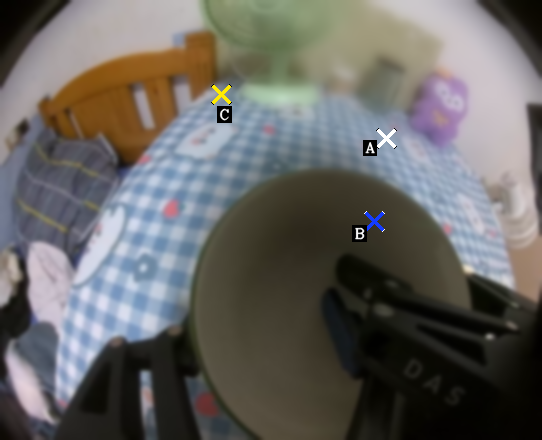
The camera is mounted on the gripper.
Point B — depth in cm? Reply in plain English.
As far as I can tell, point B is 10.8 cm from the camera.

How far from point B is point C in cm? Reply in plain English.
The vector from point C to point B has a length of 40.4 cm.

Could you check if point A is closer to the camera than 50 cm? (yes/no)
yes

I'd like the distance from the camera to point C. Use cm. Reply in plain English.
Measured from the camera, point C is 34.6 cm away.

